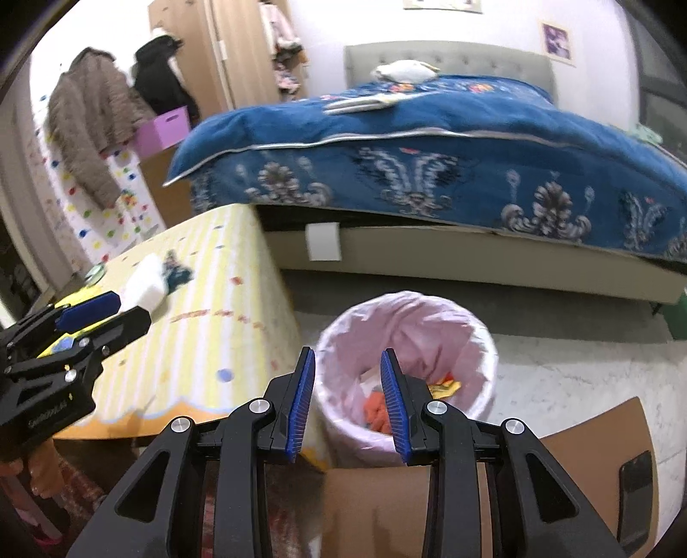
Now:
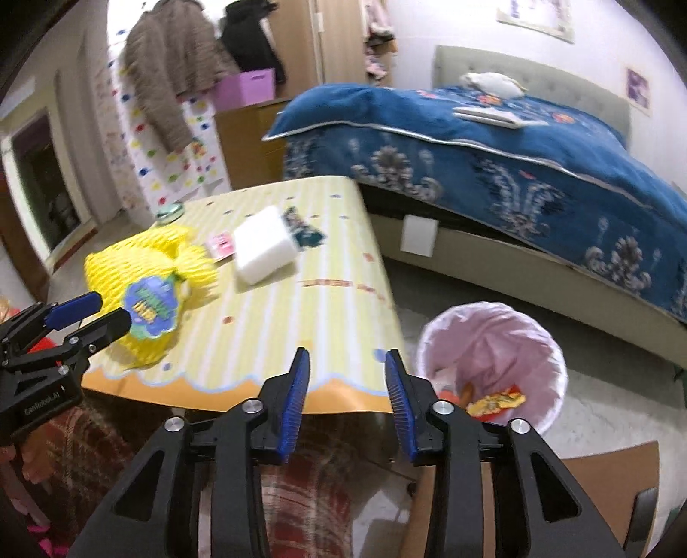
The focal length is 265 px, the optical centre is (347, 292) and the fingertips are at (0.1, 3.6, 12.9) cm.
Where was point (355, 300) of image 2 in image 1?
[208, 327]
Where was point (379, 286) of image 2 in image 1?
[242, 307]
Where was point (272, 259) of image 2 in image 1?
[144, 304]
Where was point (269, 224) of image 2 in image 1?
[146, 272]
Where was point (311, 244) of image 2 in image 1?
[184, 281]
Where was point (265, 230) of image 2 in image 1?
[143, 279]
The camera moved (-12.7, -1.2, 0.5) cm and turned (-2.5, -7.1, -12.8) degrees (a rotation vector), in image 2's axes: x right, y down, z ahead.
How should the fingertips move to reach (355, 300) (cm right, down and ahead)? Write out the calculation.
In image 1: (208, 327)
Lens distortion: too large to triangulate
Depth ≈ 26.6 cm
Right of the camera = (x - centre x) * depth / focal length = (355 - 347) * 26.6 / 265 = 0.8 cm
Down from the camera = (y - centre y) * depth / focal length = (300 - 292) * 26.6 / 265 = 0.8 cm
From the fingertips = (right, down, depth) - fingertips = (0.8, 0.8, 26.6) - (0.1, 3.6, 12.9) = (0.7, -2.8, 13.7) cm
Between the fingers? no
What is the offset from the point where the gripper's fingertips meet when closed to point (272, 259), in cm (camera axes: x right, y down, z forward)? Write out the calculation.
In image 1: (144, 304)
Lens distortion: too large to triangulate
Depth ≈ 27.1 cm
Right of the camera ≈ -7.9 cm
Down from the camera ≈ -3.4 cm
From the fingertips = (right, down, depth) - fingertips = (-7.9, -3.4, 27.1) - (0.1, 3.6, 12.9) = (-8.0, -7.0, 14.2) cm
Between the fingers? no
